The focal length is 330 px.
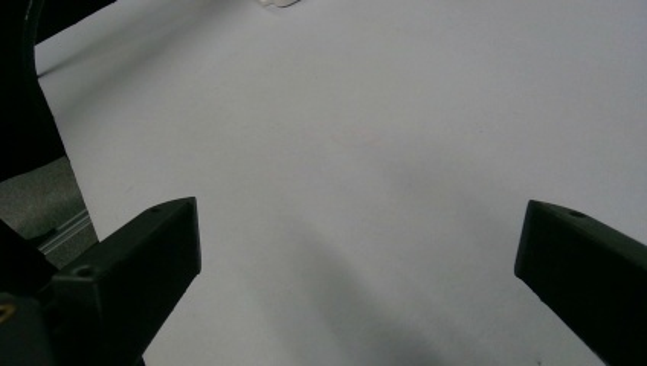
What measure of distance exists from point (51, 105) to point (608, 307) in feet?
1.461

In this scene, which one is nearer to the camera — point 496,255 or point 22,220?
point 496,255

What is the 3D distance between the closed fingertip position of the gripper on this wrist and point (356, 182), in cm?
7.0

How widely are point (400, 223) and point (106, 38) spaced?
1.430 feet

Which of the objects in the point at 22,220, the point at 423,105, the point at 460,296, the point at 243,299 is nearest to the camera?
the point at 460,296

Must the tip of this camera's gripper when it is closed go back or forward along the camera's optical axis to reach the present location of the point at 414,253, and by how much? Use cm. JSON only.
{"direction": "forward", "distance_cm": 3.7}

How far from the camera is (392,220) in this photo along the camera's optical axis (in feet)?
0.531

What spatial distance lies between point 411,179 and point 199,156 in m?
0.145

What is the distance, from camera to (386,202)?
16.9 centimetres

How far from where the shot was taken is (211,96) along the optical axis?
0.269m

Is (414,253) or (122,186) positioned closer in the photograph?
(414,253)

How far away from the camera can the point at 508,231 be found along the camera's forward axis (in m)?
0.143

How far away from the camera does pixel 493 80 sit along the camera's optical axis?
19.5cm

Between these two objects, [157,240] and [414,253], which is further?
[414,253]

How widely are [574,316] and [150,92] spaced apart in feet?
1.083

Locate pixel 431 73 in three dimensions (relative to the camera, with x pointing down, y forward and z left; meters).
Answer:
(-0.070, 0.213, -0.070)

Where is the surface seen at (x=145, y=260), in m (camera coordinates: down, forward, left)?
(0.017, 0.070, 0.038)

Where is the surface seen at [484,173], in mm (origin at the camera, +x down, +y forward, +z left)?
(-5, 163, -79)

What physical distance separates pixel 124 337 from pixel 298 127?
0.171m

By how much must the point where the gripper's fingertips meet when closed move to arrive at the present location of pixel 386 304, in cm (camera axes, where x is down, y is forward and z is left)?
(4.5, 2.8, -1.8)

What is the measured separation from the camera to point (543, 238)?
80 mm

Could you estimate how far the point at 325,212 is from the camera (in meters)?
0.176

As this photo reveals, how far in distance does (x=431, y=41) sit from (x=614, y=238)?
198mm

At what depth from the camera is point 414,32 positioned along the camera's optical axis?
243 mm

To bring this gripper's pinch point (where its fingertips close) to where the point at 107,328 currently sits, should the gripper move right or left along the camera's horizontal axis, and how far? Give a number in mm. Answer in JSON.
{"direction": "left", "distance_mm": 48}

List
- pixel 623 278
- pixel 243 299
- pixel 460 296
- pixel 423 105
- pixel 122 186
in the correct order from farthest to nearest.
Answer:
pixel 122 186, pixel 423 105, pixel 243 299, pixel 460 296, pixel 623 278

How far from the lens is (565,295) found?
7.5cm
